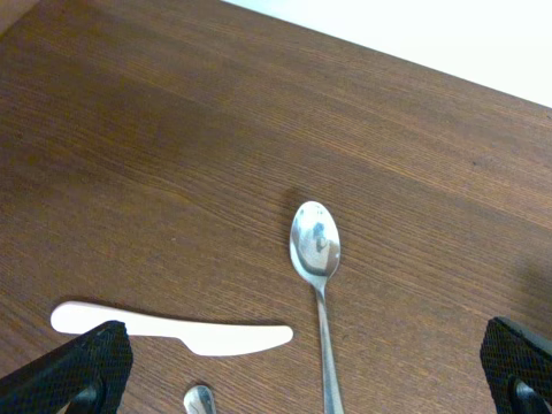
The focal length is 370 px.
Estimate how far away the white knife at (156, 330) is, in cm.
27.5
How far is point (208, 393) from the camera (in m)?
0.261
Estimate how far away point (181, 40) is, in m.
0.413
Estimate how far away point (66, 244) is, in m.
0.303
